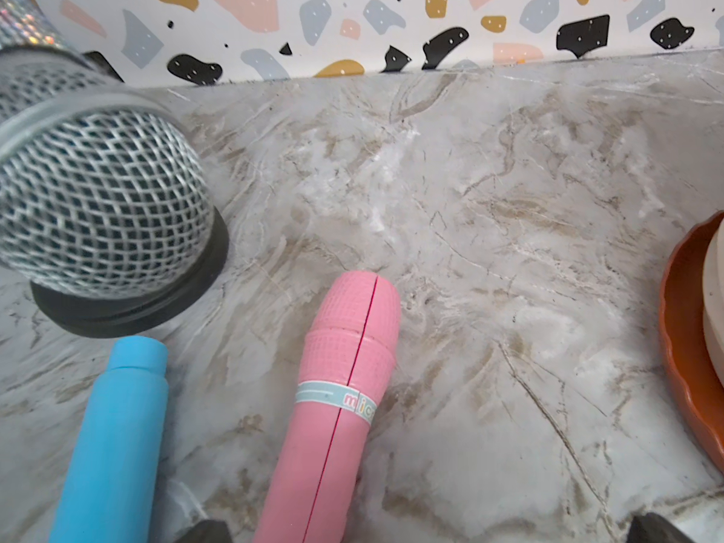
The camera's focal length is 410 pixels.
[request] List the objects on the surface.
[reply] Silver mesh microphone, light blue cylinder, pink toy microphone, orange-brown dish
[request] what is distance of the pink toy microphone seen at 339,431 to the camera
[reply] 17.1 centimeters.
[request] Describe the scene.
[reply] A marbled grey and brown surface holds a pink toy microphone, a light blue cylindrical object and a large silver mesh microphone head. Part of an orange-brown dish with a wavy rim shows at the right edge. Behind them is a white backdrop with a colourful terrazzo pattern.
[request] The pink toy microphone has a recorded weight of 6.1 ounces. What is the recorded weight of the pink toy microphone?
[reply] The pink toy microphone's recorded weight is 6.1 ounces.
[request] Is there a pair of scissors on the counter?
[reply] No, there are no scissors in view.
